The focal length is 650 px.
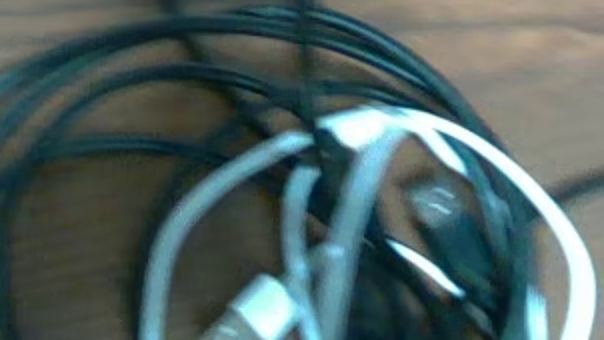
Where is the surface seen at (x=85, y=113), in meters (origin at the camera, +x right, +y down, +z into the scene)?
(-0.063, -0.016, 0.184)

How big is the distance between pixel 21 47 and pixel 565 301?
17.9 centimetres

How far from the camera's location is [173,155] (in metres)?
0.186

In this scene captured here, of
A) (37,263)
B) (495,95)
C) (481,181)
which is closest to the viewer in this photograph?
(37,263)

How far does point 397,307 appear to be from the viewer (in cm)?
18.1

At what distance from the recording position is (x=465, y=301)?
0.189m

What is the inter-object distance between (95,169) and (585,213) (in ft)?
0.493

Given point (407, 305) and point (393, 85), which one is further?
point (393, 85)

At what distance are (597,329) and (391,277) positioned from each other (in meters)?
0.068

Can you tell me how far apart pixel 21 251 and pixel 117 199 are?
30mm

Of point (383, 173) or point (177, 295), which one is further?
point (383, 173)

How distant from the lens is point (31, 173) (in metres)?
0.176

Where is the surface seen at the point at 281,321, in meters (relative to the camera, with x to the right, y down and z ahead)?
(-0.006, 0.042, 0.177)

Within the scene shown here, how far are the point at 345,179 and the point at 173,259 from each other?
0.176ft

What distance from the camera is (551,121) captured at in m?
0.217

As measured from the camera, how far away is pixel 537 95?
0.218 meters

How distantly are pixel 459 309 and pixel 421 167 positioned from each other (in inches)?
1.72

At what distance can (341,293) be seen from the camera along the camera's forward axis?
18.2 cm

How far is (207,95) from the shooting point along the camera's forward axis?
7.63 inches

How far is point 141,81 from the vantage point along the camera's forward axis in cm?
19.0

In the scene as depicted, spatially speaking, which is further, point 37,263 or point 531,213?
point 531,213

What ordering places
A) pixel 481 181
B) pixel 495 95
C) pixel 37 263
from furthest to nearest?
pixel 495 95 → pixel 481 181 → pixel 37 263

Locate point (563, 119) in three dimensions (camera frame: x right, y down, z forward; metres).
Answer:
(0.083, -0.016, 0.218)
